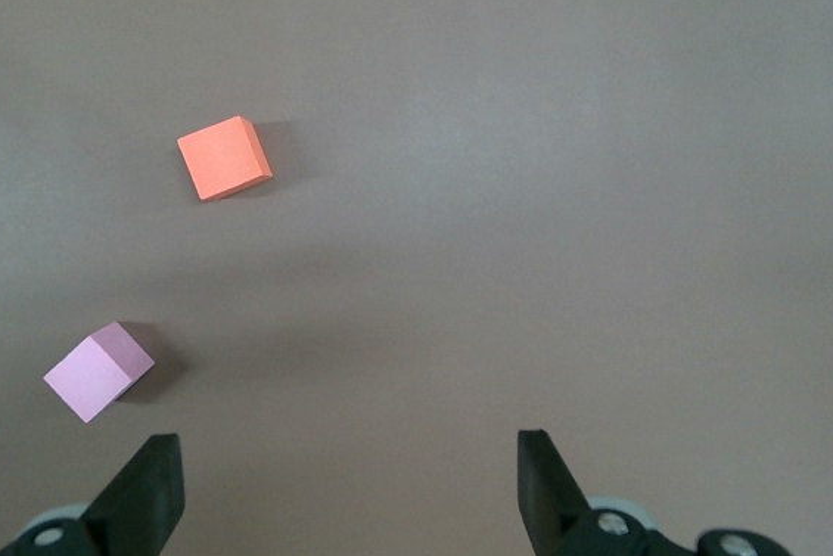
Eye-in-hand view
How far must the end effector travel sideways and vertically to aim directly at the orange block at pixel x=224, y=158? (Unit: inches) 5.4 inches left and 3.3 inches up, roughly.
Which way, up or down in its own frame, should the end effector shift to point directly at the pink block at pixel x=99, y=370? You'd move down.
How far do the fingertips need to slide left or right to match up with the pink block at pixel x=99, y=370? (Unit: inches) Just about 9.9 inches left.
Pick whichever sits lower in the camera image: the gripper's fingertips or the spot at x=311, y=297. In the camera image, the gripper's fingertips appear lower than the spot at x=311, y=297.
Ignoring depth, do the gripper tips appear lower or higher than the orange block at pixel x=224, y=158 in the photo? In the photo, the gripper tips appear lower than the orange block at pixel x=224, y=158.
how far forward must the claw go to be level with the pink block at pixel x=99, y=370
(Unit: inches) 13.7 inches.
